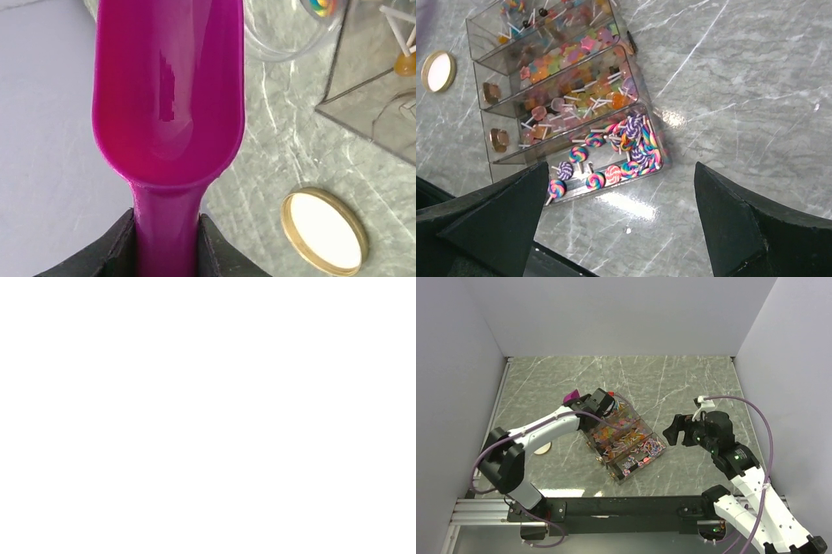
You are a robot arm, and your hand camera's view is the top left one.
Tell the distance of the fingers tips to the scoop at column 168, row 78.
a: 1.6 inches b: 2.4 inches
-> b
